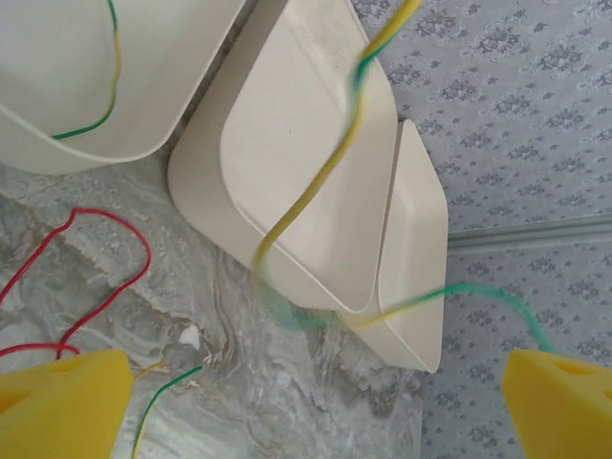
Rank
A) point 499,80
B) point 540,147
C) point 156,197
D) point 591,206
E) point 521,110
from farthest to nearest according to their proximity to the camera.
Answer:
point 591,206
point 540,147
point 521,110
point 499,80
point 156,197

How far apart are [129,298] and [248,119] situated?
218 millimetres

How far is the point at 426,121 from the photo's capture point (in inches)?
24.75

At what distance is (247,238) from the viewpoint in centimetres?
29.2

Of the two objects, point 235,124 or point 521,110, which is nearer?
point 235,124

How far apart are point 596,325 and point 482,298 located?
0.207m

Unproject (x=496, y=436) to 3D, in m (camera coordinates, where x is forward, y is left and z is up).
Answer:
(0.695, -0.349, -0.387)

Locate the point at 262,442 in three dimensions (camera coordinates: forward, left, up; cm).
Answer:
(35.7, 4.6, -20.4)

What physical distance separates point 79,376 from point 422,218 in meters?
0.749

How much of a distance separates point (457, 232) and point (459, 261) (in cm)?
7.0

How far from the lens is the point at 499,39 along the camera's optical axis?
0.486 metres

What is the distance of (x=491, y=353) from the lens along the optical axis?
770 millimetres

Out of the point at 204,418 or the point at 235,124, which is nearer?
the point at 204,418

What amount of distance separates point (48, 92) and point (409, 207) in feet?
2.145

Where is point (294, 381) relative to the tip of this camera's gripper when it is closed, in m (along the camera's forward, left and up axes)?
(0.317, 0.020, -0.130)

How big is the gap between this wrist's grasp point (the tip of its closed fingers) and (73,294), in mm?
209

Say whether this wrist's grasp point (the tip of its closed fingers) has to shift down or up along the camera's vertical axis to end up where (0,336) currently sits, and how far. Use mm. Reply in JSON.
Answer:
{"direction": "down", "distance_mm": 23}

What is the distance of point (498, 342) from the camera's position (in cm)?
77.3

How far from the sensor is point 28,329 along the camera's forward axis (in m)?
0.214

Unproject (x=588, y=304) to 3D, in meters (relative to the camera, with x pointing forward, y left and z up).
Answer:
(0.720, -0.540, -0.145)

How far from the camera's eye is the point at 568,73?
0.509 meters

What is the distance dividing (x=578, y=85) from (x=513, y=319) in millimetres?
471

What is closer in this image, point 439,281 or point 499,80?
point 499,80

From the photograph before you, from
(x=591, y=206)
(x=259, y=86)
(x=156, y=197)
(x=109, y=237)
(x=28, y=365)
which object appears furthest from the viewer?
(x=591, y=206)

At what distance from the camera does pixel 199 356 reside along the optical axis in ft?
1.018

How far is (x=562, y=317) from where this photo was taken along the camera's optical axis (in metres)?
0.732

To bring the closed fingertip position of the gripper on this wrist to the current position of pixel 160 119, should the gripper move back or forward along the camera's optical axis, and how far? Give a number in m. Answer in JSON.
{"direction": "forward", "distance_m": 0.141}
